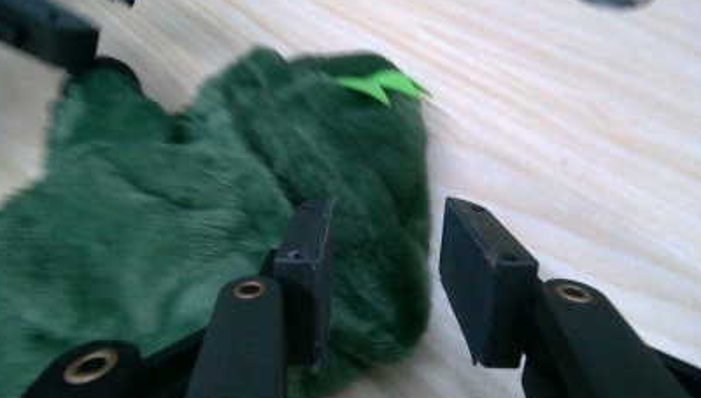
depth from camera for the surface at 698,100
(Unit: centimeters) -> From where the picture was taken, the surface at 698,100 is about 17.4 centimeters away.
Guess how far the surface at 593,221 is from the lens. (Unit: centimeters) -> The distance from the camera to the surface at 593,221 is 15.2 centimeters.
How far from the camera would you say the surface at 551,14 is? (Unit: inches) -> The distance between the lens and the surface at 551,14 is 8.2 inches.
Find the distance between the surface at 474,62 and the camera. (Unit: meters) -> The camera is separated from the surface at 474,62 by 0.197 meters.
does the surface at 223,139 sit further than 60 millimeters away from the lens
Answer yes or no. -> yes
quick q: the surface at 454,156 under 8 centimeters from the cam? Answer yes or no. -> no
